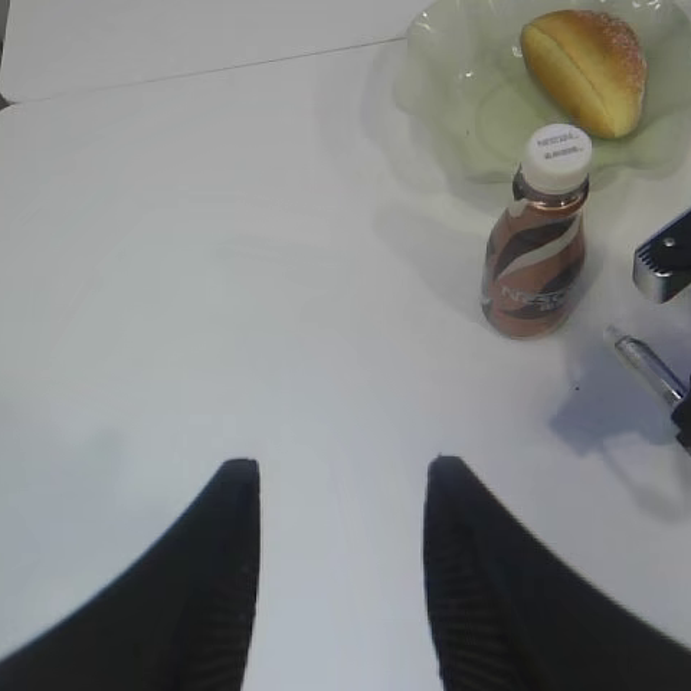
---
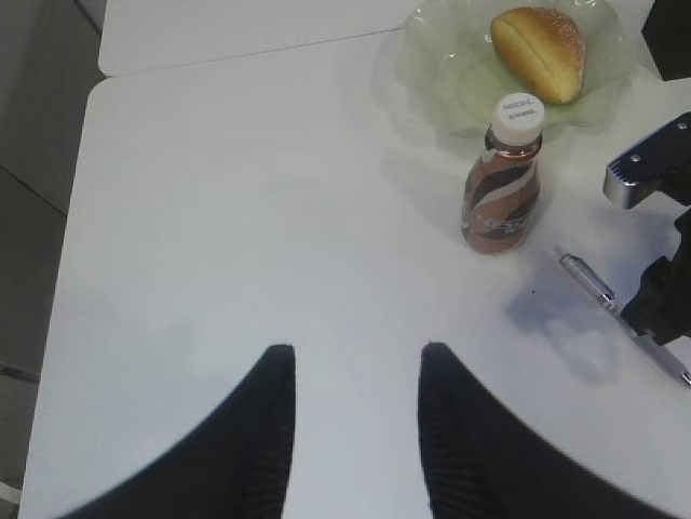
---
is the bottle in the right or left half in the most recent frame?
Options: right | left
right

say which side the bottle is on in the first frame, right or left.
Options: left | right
right

